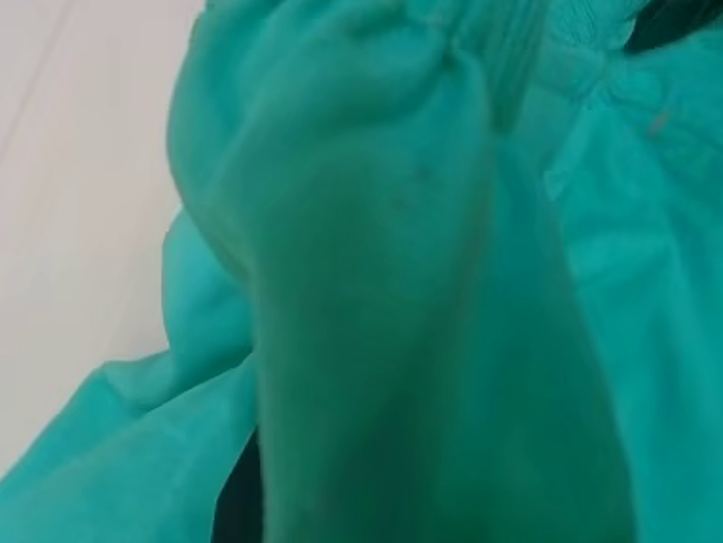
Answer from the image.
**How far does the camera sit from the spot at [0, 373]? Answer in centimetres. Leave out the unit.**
24.9

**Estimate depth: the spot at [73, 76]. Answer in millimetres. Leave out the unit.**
321

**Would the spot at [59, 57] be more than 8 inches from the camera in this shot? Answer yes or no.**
yes

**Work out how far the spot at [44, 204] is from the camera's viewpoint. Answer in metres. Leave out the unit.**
0.285

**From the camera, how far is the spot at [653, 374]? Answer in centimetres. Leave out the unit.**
17.2

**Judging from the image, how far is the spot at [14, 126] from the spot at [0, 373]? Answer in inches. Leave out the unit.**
4.7

